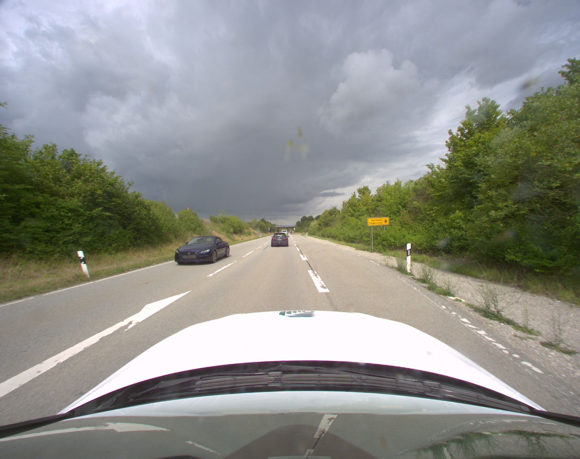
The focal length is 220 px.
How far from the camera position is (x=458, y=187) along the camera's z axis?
10.7 metres

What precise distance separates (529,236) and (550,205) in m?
1.04

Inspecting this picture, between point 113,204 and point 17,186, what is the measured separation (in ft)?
13.6

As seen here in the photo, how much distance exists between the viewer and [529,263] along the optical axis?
20.7 feet

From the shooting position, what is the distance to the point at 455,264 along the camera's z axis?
385 inches

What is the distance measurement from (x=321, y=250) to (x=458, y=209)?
30.6 feet

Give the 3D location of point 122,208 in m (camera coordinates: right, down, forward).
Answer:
(-11.60, -1.34, 14.70)

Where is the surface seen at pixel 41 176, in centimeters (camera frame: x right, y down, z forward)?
(-1393, -280, 1196)

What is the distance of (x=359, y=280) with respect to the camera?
21.9ft

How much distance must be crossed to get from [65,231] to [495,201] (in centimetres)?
1813

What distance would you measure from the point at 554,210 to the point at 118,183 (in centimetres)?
2149

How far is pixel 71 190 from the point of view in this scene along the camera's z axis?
11.5 m

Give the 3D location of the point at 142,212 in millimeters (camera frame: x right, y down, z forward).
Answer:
(-11394, -1142, 16319)

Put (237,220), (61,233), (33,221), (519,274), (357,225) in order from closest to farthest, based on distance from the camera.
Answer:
(519,274) < (33,221) < (61,233) < (357,225) < (237,220)

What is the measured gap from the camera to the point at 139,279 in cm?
757

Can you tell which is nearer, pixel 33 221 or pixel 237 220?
pixel 33 221

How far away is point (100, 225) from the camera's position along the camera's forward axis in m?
12.8

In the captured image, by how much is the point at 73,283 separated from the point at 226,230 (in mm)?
35584

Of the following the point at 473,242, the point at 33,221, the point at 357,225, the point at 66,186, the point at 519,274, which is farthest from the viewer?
the point at 357,225

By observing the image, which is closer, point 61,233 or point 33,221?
point 33,221

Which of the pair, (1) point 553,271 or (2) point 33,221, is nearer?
(1) point 553,271

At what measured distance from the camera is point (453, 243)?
35.2ft

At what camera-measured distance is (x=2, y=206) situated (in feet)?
28.4
